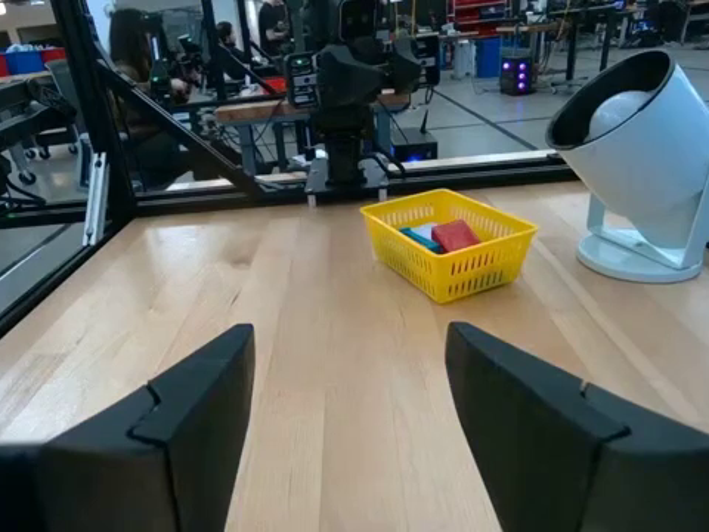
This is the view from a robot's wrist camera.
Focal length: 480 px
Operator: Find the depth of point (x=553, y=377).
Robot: ~0.080 metres
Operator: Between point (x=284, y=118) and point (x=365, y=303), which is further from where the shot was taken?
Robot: point (x=284, y=118)
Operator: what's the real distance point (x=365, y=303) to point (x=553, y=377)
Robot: ~0.381 metres
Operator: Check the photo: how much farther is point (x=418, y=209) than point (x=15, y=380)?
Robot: ~0.175 metres
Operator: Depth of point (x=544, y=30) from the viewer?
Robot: ~5.396 metres
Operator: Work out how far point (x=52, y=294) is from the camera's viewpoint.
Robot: ~0.521 metres
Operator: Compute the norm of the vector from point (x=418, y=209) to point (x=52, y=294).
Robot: ~0.432 metres
